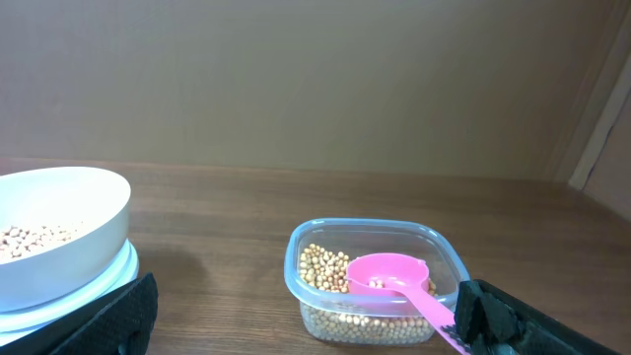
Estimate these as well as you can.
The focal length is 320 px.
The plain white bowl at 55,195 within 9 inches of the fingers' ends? No
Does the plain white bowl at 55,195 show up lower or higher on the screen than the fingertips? Higher
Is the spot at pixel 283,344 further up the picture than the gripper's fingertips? No
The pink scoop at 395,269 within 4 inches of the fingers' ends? No
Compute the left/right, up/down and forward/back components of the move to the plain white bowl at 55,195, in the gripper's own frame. Left: 11.2 inches; down: 3.6 inches; forward: 9.3 inches
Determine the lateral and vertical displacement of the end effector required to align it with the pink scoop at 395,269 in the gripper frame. Right: 3.1 inches; down: 5.4 inches
